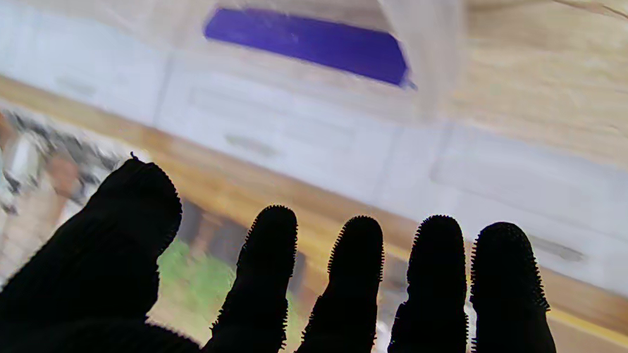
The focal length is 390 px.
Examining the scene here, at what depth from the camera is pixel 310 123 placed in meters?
0.482

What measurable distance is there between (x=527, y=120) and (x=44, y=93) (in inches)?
28.48

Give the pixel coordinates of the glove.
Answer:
(263,310)

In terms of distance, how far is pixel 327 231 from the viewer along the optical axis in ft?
1.462

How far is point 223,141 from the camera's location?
0.524 metres

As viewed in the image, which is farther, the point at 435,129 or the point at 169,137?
the point at 169,137

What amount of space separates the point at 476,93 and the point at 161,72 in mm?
450

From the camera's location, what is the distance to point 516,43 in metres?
0.225

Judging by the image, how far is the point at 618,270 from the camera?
355 millimetres

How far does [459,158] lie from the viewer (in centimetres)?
41.4

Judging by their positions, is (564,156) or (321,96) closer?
(564,156)

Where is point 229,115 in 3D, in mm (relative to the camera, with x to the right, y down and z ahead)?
(-116, -82, 526)

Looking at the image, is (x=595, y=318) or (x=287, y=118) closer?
(x=595, y=318)

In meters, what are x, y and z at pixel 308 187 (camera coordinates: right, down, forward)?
(-0.007, 0.014, 0.470)

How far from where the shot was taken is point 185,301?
47.5cm

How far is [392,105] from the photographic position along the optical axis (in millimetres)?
445

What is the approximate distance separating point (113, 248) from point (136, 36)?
2.065ft

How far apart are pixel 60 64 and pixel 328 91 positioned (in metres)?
0.485
